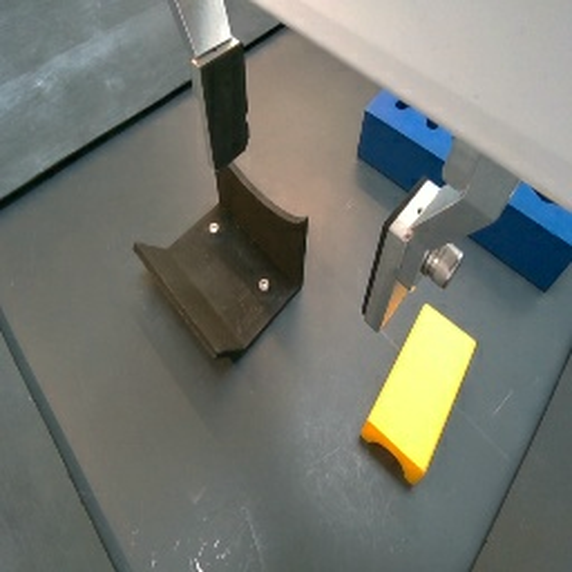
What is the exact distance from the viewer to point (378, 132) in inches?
15.36

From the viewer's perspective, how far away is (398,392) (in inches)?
10.57

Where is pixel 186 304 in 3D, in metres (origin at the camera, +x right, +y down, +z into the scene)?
(-0.079, 0.012, 0.295)

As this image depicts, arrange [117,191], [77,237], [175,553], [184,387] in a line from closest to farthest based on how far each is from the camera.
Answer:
1. [175,553]
2. [184,387]
3. [77,237]
4. [117,191]

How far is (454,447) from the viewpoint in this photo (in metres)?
0.279

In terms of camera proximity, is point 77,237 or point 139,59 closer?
point 77,237

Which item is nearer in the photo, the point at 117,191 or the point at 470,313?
the point at 470,313

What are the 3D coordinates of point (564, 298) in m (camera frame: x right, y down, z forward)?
(0.282, 0.009, 0.342)

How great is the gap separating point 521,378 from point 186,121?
42.9cm

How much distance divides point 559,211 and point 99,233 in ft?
1.504

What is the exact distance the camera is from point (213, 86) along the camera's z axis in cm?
15.4

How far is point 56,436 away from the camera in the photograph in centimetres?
28.0

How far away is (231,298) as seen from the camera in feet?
1.084

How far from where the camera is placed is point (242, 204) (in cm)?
34.4

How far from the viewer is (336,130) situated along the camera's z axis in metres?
0.450

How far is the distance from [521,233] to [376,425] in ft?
0.695

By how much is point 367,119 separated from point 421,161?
7.0 cm

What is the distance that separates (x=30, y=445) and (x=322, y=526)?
0.727ft

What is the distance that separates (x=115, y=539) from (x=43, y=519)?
0.156ft

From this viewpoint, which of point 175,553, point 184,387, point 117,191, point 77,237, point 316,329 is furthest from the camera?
point 117,191

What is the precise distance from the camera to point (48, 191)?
39.8 cm

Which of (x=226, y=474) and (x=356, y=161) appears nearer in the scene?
(x=226, y=474)

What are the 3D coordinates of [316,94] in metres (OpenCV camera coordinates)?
(0.051, -0.199, 0.483)
